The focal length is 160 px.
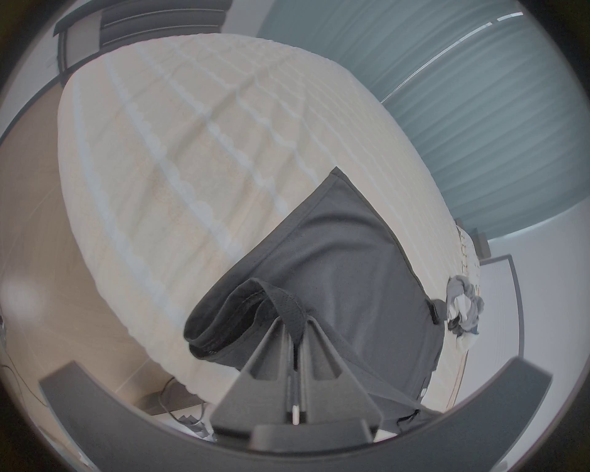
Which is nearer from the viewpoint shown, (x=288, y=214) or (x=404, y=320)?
(x=288, y=214)

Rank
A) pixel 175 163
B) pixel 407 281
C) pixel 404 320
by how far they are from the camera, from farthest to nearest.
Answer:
pixel 407 281
pixel 404 320
pixel 175 163

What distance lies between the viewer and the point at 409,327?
0.254 m

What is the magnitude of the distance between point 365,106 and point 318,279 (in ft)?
2.502

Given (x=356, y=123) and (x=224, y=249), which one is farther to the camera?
(x=356, y=123)

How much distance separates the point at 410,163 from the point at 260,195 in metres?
0.758

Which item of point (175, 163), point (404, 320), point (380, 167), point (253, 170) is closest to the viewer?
point (175, 163)

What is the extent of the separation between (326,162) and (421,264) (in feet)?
1.191

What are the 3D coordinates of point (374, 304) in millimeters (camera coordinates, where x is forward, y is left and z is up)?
(216, -121, -104)

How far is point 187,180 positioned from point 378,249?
0.285 m

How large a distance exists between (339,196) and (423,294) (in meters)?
0.338

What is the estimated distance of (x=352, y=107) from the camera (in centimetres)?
43.6

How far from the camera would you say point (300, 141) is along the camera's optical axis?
0.234 metres

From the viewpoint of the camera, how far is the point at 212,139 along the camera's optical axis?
0.531 feet

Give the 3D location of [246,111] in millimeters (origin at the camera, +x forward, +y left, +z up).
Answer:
(199, 73, 189)

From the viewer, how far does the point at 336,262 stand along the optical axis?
199mm

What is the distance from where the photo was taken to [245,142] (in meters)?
0.183

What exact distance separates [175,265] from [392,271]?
0.318 metres

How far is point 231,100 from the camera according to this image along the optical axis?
0.189 m

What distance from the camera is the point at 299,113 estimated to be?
257 millimetres

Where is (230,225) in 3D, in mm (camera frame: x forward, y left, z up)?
(150, 63, 11)

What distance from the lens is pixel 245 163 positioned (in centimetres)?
17.6

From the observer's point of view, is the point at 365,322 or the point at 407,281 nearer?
the point at 365,322
